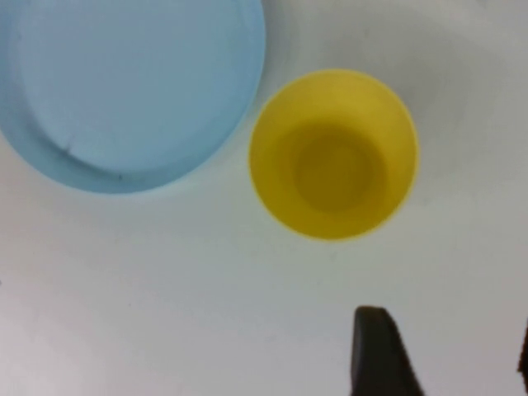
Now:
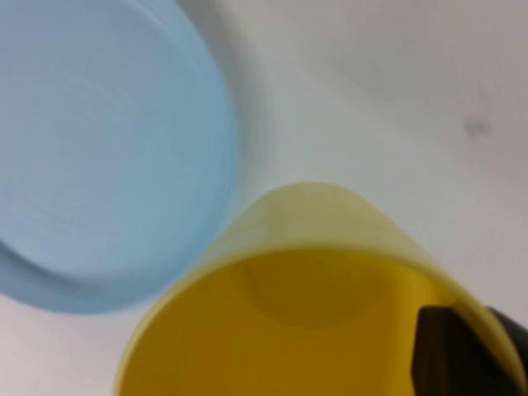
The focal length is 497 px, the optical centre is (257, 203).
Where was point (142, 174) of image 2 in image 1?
[187, 84]
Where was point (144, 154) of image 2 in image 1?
[188, 65]
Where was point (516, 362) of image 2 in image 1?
on the gripper
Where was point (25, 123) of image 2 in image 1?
[89, 52]
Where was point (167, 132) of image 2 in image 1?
[206, 43]
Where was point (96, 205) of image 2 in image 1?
[149, 117]
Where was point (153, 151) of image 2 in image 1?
[195, 62]
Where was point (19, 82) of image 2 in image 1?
[83, 17]
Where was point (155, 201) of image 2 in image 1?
[200, 107]
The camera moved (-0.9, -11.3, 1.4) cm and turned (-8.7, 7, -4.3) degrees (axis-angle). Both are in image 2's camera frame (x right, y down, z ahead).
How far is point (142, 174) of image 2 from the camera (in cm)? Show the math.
Match in image 1: (187, 84)
Lens distortion: small
Without the rotation = (187, 84) rotated by (8.7, -7, 4.3) degrees = (131, -11)
Shift in y = -11 - 174 = -185 px
Pixels from centre = -11 - 203 = -214 px
Depth = (focal length * move down - pixels from centre * move ahead) / shift = (497 * (-11.3) - (-214) * 1.4) / (-185) = (-5616.1 - (-299.6)) / (-185) = -5316.5 / (-185) = 28.7 cm
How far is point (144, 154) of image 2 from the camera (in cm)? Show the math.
Match in image 1: (188, 65)
Lens distortion: small
Without the rotation = (188, 65) rotated by (8.7, -7, 4.3) degrees = (133, -33)
Shift in y = -33 - 154 = -187 px
Pixels from centre = -33 - 203 = -236 px
Depth = (focal length * move down - pixels from centre * move ahead) / shift = (497 * (-11.3) - (-236) * 1.4) / (-187) = (-5616.1 - (-330.4)) / (-187) = -5285.7 / (-187) = 28.3 cm
